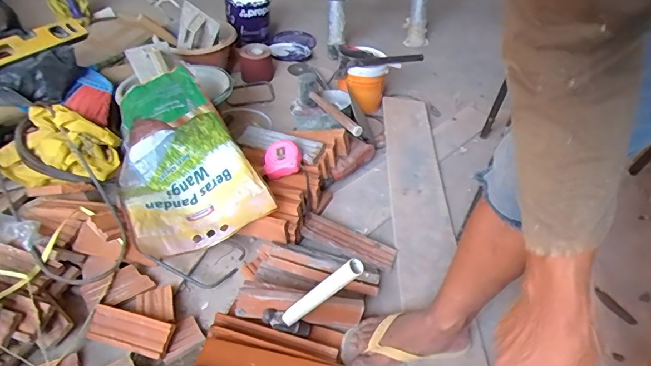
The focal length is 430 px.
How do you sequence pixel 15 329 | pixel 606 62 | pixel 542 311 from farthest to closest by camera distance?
pixel 15 329
pixel 542 311
pixel 606 62

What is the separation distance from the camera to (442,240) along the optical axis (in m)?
0.998

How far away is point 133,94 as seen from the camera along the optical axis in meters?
0.967

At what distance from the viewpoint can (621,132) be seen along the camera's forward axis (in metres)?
0.338

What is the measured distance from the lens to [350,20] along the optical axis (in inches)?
71.19

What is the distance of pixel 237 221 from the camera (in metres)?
0.868

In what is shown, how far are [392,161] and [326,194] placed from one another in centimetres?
23.2

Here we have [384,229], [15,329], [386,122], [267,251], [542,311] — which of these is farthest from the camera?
[386,122]

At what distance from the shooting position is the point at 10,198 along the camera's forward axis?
2.937 feet

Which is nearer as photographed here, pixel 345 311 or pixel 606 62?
pixel 606 62

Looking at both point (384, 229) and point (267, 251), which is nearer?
point (267, 251)

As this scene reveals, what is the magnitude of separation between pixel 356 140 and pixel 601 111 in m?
0.823

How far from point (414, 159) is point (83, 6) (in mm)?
1315

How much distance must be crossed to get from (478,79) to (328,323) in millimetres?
1279

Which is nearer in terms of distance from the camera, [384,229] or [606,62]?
[606,62]

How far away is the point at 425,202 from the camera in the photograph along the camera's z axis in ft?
3.557

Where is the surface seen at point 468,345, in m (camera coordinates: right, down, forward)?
(0.264, 0.300, 0.783)

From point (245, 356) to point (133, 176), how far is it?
0.497m

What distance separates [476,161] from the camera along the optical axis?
1.259 metres

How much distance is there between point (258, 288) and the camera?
2.495 feet

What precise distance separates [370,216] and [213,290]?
406 mm

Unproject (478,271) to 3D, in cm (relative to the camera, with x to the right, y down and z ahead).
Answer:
(23.9, 13.8, 66.7)

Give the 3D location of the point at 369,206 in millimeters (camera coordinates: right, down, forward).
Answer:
(111, 58, 1068)
